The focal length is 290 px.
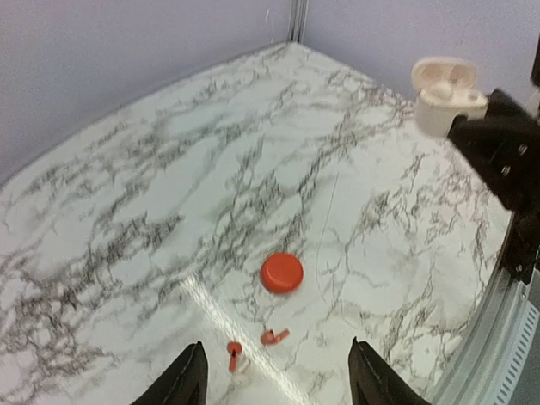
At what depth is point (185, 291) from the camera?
32.0cm

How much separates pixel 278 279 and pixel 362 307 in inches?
4.23

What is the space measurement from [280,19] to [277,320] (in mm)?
775

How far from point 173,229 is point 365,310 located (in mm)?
265

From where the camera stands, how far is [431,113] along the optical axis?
153mm

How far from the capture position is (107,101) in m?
0.532

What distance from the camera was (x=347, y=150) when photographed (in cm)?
47.7

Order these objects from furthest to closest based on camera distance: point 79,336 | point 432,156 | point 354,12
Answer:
1. point 354,12
2. point 432,156
3. point 79,336

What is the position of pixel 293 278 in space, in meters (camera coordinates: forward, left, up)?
(0.320, -0.027, -0.085)

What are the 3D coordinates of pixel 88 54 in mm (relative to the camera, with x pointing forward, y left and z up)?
(435, 348, 285)

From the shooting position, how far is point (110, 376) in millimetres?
250

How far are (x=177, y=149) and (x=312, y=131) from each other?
0.235 metres

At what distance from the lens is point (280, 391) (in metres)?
0.258

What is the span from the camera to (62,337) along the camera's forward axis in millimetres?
267

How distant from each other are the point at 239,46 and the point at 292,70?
0.173 m

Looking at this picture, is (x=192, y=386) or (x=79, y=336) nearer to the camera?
(x=192, y=386)

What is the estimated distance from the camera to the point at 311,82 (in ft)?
2.007

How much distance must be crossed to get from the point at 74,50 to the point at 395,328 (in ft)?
2.229

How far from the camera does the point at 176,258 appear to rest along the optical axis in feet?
1.134

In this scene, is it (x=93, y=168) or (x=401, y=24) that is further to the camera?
(x=401, y=24)

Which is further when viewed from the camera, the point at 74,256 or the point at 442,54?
the point at 442,54

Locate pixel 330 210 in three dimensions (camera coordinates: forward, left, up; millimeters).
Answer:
(401, -85, -11)

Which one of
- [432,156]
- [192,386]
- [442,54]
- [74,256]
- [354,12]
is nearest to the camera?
[192,386]
